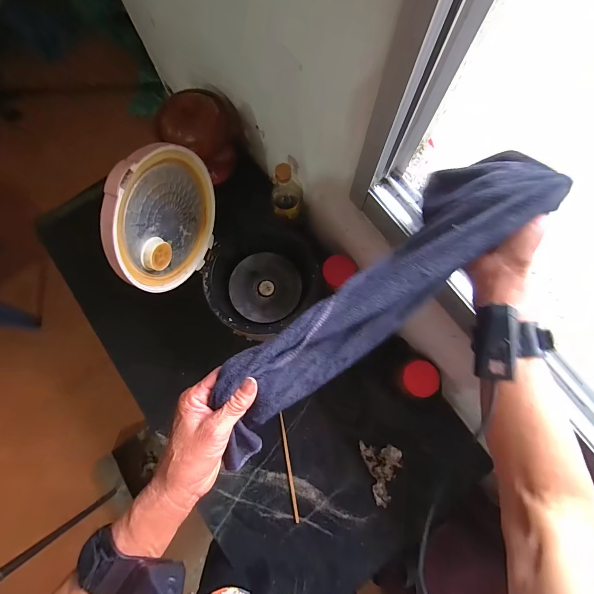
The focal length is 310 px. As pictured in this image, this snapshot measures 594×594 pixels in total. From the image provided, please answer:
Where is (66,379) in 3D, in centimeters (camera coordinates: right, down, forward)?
(-127.0, 45.2, 172.9)

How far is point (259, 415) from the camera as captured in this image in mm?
322

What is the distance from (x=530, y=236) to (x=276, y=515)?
2.393ft

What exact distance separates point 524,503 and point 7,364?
1.95 metres

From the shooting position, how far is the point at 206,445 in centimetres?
27.5

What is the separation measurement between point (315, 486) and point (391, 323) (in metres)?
0.54

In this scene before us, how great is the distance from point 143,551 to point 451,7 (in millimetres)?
516

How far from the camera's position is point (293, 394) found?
337 millimetres

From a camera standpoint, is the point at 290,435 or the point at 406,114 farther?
the point at 290,435

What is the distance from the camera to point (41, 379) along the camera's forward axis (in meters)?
1.69

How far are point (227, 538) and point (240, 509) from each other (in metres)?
0.06

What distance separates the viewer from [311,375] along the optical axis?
34.4 cm

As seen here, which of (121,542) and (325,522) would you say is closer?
(121,542)

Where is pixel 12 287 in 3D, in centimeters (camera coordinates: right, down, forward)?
(-117.9, -3.9, 130.1)

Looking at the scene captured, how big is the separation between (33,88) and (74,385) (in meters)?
1.53

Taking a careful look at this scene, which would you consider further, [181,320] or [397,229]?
[181,320]

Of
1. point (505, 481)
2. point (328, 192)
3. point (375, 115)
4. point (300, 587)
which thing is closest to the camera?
point (505, 481)

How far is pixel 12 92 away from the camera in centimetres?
141.3

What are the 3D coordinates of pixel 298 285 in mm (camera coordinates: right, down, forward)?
(3, -26, 706)

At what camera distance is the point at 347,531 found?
695 mm

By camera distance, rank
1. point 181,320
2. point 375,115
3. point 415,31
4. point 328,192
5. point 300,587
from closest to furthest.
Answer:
point 415,31 < point 375,115 < point 328,192 < point 300,587 < point 181,320

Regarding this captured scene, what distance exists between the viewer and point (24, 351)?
145.2cm

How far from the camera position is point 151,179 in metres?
0.45
